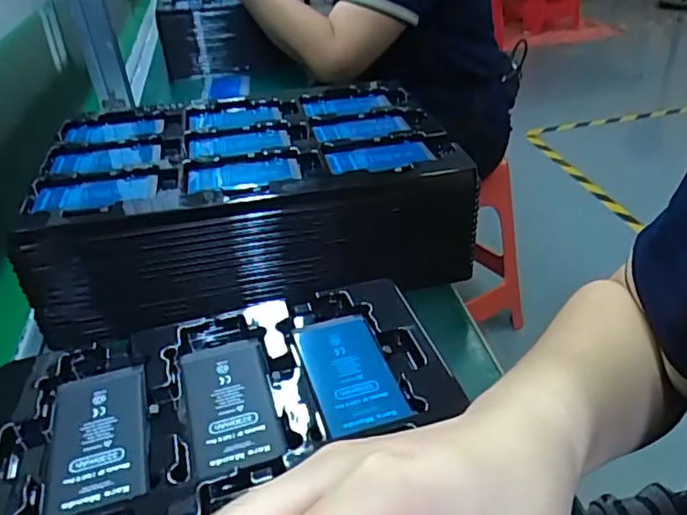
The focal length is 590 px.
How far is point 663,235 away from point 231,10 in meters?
0.809

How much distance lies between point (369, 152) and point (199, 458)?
29.0 cm

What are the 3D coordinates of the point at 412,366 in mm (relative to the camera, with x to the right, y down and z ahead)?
(37, 59, 315)

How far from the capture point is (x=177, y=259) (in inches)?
16.97

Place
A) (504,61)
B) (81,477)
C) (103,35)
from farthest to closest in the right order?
(504,61)
(103,35)
(81,477)

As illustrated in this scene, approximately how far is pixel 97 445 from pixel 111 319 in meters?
0.177

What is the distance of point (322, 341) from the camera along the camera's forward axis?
0.334 m

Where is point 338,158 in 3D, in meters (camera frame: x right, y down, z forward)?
(-0.004, -0.079, 0.474)

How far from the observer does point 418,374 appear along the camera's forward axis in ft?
1.003

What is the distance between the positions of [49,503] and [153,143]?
0.337 m

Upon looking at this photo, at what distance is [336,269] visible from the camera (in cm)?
46.5

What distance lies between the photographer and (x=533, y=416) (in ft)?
0.677

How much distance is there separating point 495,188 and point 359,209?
2.702 feet

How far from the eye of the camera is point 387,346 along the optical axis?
330 millimetres

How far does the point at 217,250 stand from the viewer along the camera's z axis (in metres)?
0.435

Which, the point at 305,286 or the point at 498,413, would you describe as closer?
the point at 498,413

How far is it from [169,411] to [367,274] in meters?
0.209

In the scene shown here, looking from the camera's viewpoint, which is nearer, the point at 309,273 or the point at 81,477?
the point at 81,477

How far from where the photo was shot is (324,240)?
0.445m

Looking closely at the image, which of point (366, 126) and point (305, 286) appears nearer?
point (305, 286)

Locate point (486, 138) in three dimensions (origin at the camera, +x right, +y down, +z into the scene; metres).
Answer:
(0.270, -0.225, 1.107)

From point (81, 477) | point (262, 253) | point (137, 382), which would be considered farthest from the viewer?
point (262, 253)

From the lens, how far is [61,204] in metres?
0.429
